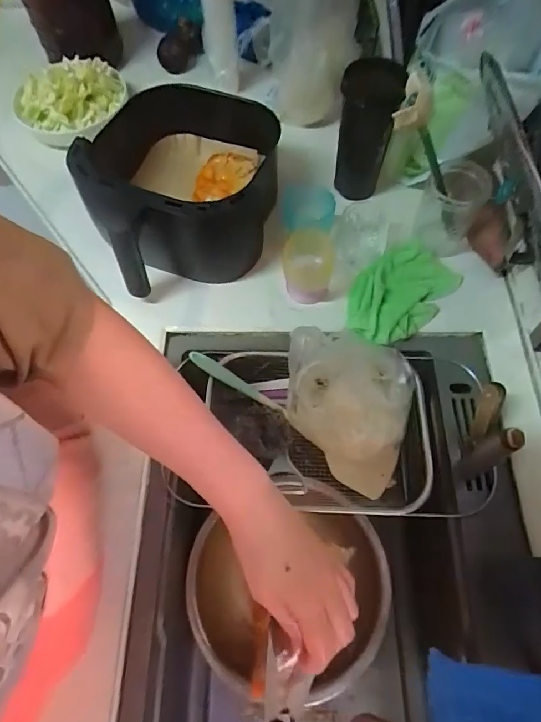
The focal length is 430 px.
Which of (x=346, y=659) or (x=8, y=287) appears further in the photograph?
(x=346, y=659)

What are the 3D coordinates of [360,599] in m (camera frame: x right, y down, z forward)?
(0.119, 0.316, 0.575)

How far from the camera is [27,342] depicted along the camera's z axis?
11.59 inches

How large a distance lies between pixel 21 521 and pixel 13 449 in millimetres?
48

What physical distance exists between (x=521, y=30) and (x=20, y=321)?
671 mm

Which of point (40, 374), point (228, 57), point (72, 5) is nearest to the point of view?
point (40, 374)

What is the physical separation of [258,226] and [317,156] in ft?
1.12

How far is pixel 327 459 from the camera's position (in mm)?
589

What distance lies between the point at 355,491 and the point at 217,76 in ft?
2.48

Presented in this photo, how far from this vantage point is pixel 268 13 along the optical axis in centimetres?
73.6

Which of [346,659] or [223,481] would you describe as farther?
[346,659]

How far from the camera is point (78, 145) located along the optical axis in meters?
0.59

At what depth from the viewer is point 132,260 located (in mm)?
572

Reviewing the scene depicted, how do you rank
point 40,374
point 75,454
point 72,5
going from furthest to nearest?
point 72,5
point 75,454
point 40,374

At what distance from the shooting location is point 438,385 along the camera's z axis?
1.988 feet

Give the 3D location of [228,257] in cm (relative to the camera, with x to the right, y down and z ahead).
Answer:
(-6.0, -14.6, 61.2)

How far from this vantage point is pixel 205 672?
55.0 cm

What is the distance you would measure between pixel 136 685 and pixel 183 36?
1075mm

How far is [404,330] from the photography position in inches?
23.66

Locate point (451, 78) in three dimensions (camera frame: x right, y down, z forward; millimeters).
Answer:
(233, -364, 558)

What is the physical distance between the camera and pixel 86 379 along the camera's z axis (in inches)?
13.56

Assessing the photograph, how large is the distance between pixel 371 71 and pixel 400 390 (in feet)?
1.35
